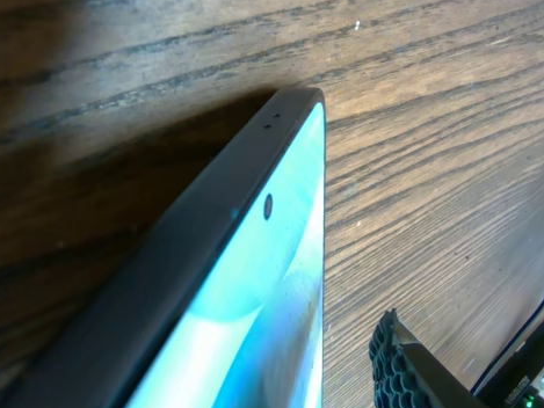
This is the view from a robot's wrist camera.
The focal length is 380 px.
Which sits closer to the camera, the point at 517,197 or the point at 532,20, in this frame?
The point at 532,20
Which sits closer to the camera, the point at 280,371 or the point at 514,299, in this frame?
The point at 280,371
Which sits closer to the camera, the point at 468,36 or the point at 537,161, in this frame?
The point at 468,36
Can you tell how far the point at 285,272 is from the camera?
2.7 inches
How far are the point at 514,299 and the point at 280,371 from each other?
11.8 inches
What distance is there between the point at 517,197 and the point at 537,161?
0.8 inches
